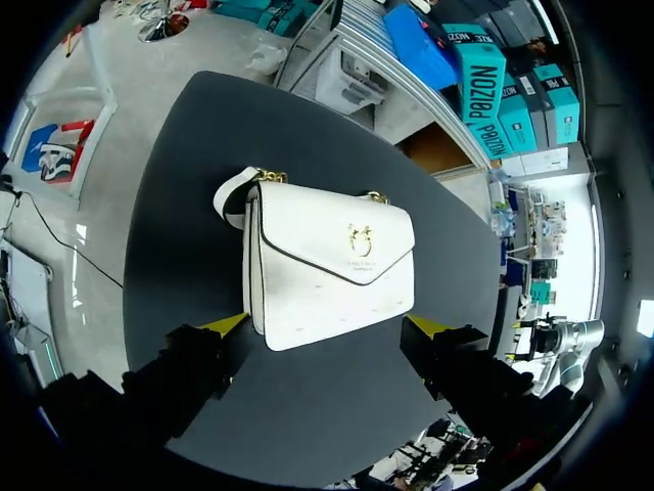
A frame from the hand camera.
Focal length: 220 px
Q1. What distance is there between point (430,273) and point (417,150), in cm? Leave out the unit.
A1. 125

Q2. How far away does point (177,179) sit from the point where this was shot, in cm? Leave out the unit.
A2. 17

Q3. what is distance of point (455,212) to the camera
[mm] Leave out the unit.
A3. 472

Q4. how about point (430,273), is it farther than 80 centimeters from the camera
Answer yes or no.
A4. no

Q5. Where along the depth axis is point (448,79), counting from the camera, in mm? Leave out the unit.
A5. 437

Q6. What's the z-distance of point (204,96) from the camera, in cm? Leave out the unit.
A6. 18

